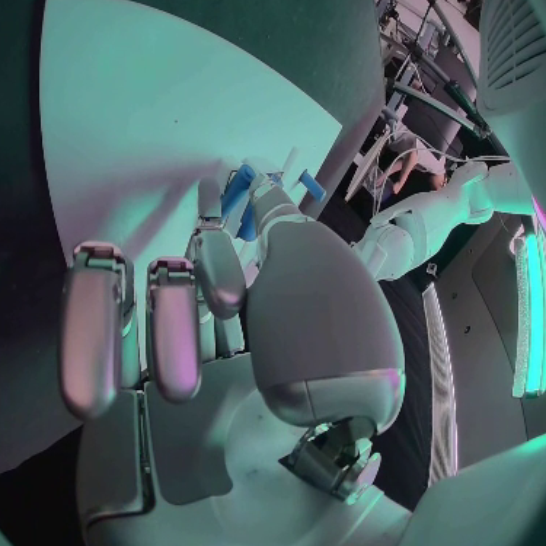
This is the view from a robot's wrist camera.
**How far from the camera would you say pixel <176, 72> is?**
About 2.6 inches.

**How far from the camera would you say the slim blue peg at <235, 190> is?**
About 5.4 inches.

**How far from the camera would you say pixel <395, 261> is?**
About 13.3 inches.

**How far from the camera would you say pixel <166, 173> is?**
About 3.9 inches.

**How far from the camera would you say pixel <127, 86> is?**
About 2.0 inches.

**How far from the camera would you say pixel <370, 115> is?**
About 17.9 inches.

